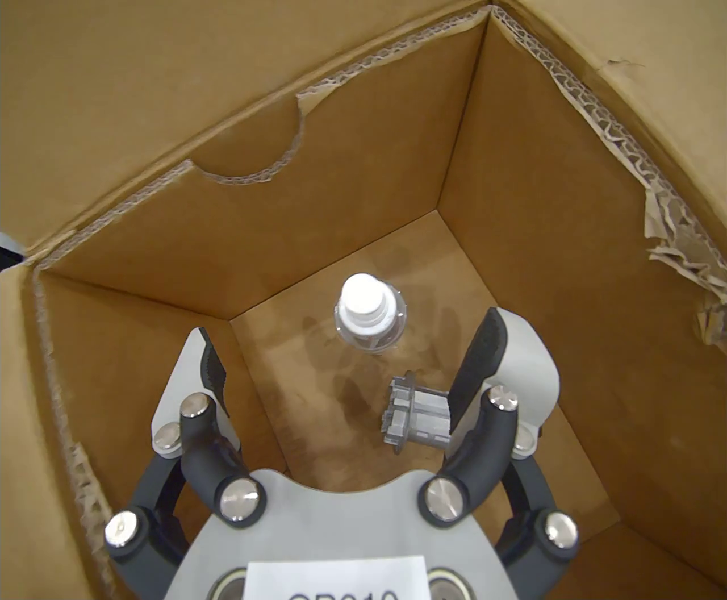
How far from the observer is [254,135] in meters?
0.118

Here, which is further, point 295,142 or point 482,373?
point 295,142

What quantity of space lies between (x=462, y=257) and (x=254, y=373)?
207 mm

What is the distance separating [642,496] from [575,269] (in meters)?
0.157

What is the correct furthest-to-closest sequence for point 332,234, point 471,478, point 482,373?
point 332,234, point 482,373, point 471,478

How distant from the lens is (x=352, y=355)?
234 mm

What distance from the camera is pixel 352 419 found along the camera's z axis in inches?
8.74

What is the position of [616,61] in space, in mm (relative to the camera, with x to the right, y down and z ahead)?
(97, -87, 88)

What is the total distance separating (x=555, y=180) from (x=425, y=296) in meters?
0.131

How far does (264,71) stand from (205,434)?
12.7 cm

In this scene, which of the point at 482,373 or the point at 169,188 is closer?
the point at 482,373

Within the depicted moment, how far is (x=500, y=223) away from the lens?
0.172 metres

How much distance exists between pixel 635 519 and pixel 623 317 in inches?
6.65

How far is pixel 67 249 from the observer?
0.118 m

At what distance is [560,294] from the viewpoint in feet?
0.502

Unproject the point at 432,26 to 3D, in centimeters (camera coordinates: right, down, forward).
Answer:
(3.3, -11.7, 11.0)

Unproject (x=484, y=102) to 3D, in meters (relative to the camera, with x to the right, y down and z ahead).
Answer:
(0.066, -0.100, 0.135)

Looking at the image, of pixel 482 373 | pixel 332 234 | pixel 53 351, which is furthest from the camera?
pixel 332 234

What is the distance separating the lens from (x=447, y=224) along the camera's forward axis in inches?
9.48

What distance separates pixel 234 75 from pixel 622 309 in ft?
0.627

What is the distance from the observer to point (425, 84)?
131 mm

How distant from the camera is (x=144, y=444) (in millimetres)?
123

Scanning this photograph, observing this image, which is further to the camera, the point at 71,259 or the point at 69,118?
the point at 71,259
